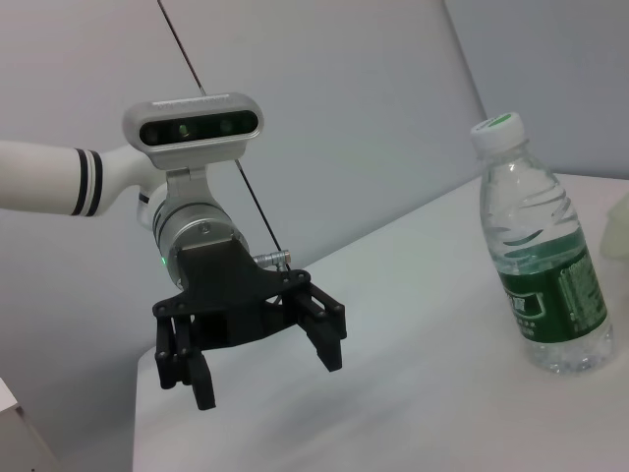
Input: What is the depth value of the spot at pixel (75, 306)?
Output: 80 centimetres
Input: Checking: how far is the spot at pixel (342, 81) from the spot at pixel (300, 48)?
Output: 7 centimetres
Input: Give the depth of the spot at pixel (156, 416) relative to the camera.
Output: 62 centimetres
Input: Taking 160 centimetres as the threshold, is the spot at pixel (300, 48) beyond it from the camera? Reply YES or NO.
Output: NO
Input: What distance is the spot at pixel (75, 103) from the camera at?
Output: 76 centimetres
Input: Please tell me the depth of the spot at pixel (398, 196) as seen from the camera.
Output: 90 centimetres
